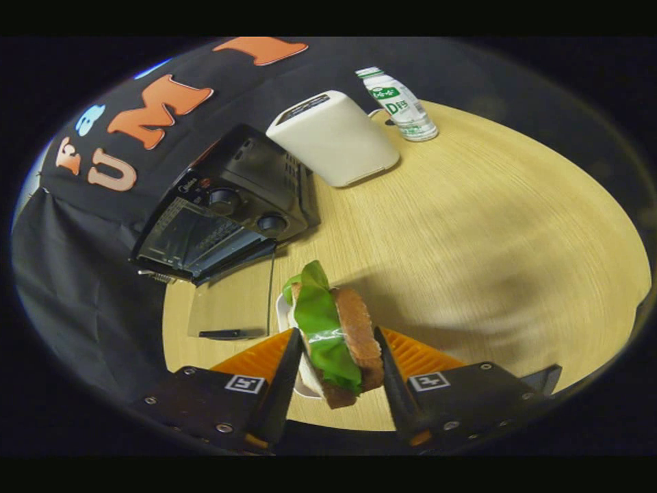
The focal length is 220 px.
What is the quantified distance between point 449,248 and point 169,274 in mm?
524

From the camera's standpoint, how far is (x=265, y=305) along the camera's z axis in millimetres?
313

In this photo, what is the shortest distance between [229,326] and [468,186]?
0.43m

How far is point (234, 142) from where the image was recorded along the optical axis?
0.789ft

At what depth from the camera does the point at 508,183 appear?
0.18m

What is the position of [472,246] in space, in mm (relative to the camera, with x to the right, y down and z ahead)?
(136, -1, 181)

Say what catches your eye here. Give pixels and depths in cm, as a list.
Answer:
- dark handle (225,334): 33.7 cm
- wooden table (474,226): 18.8 cm
- black toaster oven (235,205): 22.6 cm
- small bottle (399,102): 23.8 cm
- white box-shaped appliance (335,137): 24.4 cm

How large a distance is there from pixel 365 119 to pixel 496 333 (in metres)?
0.29

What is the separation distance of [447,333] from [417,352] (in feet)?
0.29

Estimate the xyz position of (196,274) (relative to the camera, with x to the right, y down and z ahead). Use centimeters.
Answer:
(-30.4, 7.0, 45.0)

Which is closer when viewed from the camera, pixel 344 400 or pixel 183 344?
pixel 344 400

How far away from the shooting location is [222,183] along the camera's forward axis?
0.21m

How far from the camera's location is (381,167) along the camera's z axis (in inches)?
11.32

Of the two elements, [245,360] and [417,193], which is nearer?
[245,360]

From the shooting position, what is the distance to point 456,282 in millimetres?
177

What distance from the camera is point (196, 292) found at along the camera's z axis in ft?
1.67

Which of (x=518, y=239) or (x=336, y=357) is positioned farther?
(x=518, y=239)

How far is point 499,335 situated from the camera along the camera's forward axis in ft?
0.43
